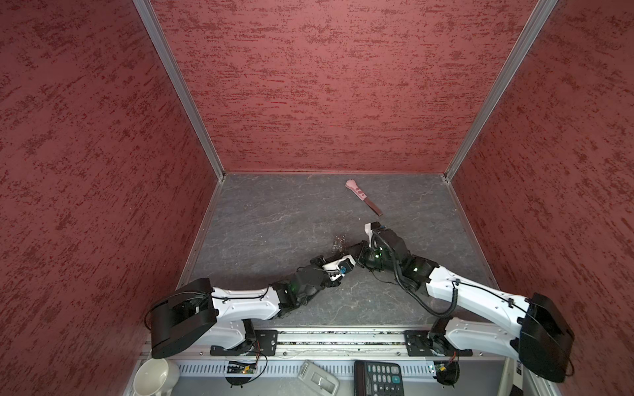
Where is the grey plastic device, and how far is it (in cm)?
(309, 373), 67.4 cm
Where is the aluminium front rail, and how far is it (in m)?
(294, 343), 0.764 m
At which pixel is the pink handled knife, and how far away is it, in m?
(350, 184), 1.151 m
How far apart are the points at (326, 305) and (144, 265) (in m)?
0.597
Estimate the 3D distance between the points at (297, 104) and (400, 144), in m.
0.510
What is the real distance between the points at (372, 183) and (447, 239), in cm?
42.0
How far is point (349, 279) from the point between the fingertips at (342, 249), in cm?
17.0
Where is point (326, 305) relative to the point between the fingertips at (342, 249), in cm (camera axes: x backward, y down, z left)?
-4.7, 20.2, 5.3
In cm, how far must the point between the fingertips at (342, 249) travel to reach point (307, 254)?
21.7
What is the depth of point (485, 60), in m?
0.853
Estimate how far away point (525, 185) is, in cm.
80.6
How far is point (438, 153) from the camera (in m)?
1.177
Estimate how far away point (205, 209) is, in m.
1.141
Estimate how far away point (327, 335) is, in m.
0.779
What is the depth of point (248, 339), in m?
0.633
